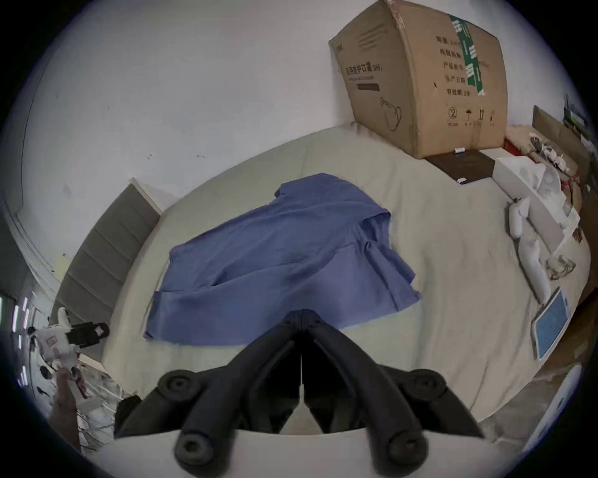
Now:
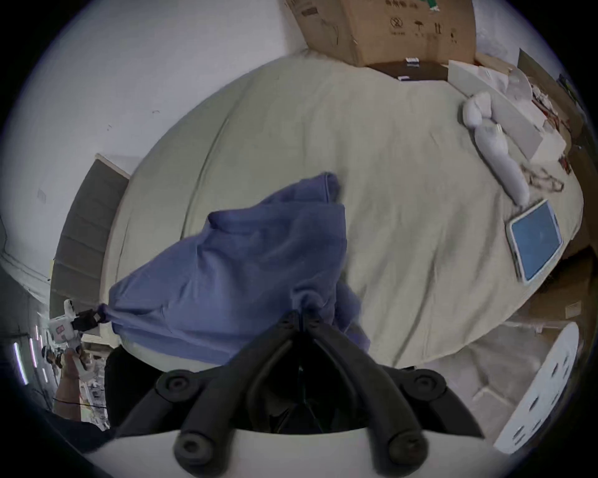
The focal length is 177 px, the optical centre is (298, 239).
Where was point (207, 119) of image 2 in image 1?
[264, 186]
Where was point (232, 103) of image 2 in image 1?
[293, 177]
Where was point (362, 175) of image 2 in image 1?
[445, 302]
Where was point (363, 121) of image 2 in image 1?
[441, 241]
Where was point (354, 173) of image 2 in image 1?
[440, 301]
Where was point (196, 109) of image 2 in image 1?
[244, 167]
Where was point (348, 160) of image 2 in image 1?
[434, 286]
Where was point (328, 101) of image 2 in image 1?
[405, 207]
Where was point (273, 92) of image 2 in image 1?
[341, 178]
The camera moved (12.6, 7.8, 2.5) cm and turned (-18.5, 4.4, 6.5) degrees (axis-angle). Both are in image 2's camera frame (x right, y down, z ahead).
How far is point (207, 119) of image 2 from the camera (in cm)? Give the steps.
Same point in image 1: (264, 186)
Lens distortion: too large to triangulate
Depth by eye ≈ 47.8 cm
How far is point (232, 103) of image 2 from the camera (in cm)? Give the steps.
Same point in image 1: (293, 177)
Lens distortion: too large to triangulate
Depth by eye ≈ 44.6 cm
